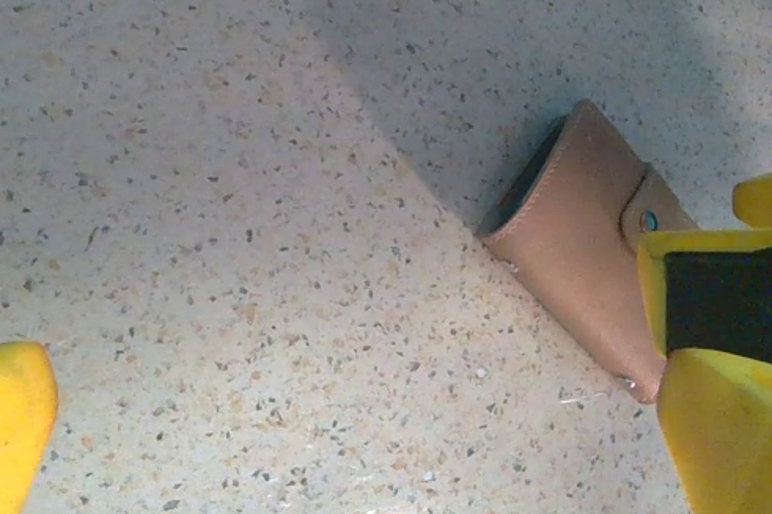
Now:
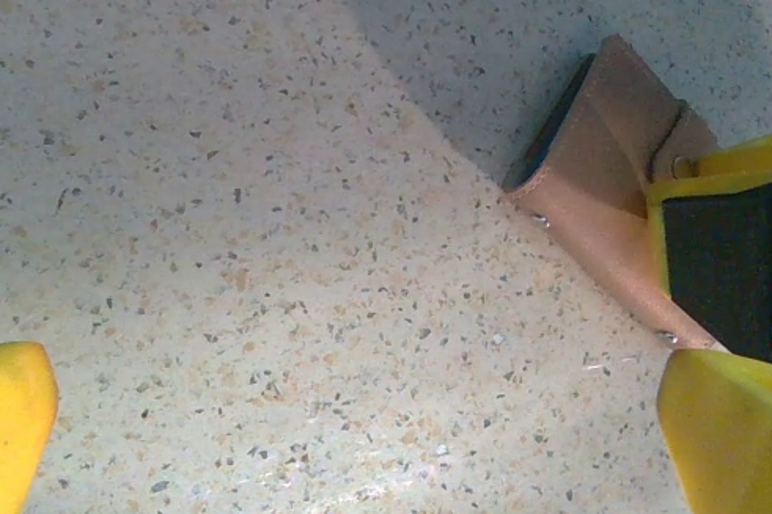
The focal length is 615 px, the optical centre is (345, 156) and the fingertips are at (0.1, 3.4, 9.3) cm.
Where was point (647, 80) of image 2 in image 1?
[615, 140]
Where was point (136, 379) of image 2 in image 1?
[152, 403]
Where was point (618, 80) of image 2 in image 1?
[589, 138]
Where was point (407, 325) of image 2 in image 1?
[399, 358]
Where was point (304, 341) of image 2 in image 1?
[305, 371]
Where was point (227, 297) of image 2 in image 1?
[237, 329]
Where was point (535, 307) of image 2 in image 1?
[515, 344]
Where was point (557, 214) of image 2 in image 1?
[530, 259]
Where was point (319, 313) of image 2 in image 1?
[320, 345]
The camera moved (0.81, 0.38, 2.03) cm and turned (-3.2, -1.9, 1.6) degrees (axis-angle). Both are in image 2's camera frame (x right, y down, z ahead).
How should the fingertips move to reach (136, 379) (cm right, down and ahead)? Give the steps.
Match in image 1: (152, 403)
Lens distortion: small
Corrected for the turn = (152, 403) rotated by (3.2, 1.9, -1.6) degrees = (184, 367)
Parallax in x = 184 − 136 = 48 px
Pixels from centre = 184 − 345 = -161 px
Depth = (focal length × move right − pixels from centre × move ahead) ÷ parallax = (615 × 0.81 − (-161) × 2.03) ÷ 48 = (498.15 − (-326.83)) ÷ 48 = 824.98 ÷ 48 = 17.2 cm
Right of the camera = (x − centre x) × depth ÷ focal length = (136 − 345) × 17.2 ÷ 615 = -5.8 cm
Down from the camera = (y − centre y) × depth ÷ focal length = (379 − 156) × 17.2 ÷ 615 = 6.2 cm
From the fingertips = (right, down, depth) − fingertips = (-5.8, 6.2, 17.2) − (0.1, 3.4, 9.3) = (-5.9, 2.8, 7.9) cm
Would the fingertips close on that exact spot? no
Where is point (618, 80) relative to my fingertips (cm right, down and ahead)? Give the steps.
Match in image 1: (589, 138)
Lens distortion: small
Corrected for the turn = (589, 138) rotated by (3.2, 1.9, -1.6) degrees = (613, 96)
Parallax in y = 96 − 80 = 16 px
Pixels from centre = 96 − 156 = -60 px
Depth = (focal length × move down − pixels from centre × move ahead) ÷ parallax = (615 × 0.38 − (-60) × 2.03) ÷ 16 = (233.7 − (-121.8)) ÷ 16 = 355.5 ÷ 16 = 22.2 cm
Right of the camera = (x − centre x) × depth ÷ focal length = (618 − 345) × 22.2 ÷ 615 = 9.9 cm
Down from the camera = (y − centre y) × depth ÷ focal length = (80 − 156) × 22.2 ÷ 615 = -2.7 cm
From the fingertips = (right, down, depth) − fingertips = (9.9, -2.7, 22.2) − (0.1, 3.4, 9.3) = (9.8, -6.1, 12.9) cm
Would the fingertips close on that exact spot? no
